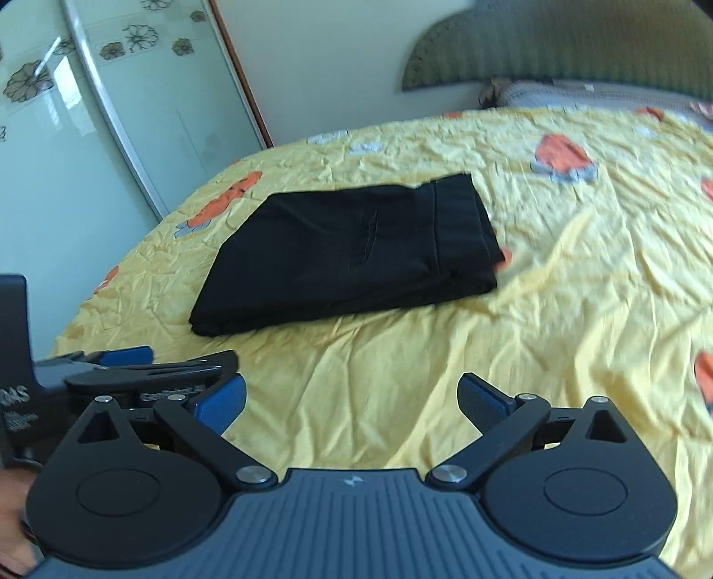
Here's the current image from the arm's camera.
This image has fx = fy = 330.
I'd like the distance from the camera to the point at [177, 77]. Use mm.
987 millimeters
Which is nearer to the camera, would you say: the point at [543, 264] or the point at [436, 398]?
the point at [436, 398]
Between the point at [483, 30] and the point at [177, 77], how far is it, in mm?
1249 millimeters
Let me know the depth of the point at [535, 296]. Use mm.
233 millimeters
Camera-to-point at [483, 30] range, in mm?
944 millimeters
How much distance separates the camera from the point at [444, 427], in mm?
182 millimeters
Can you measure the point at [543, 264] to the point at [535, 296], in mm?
37 millimeters
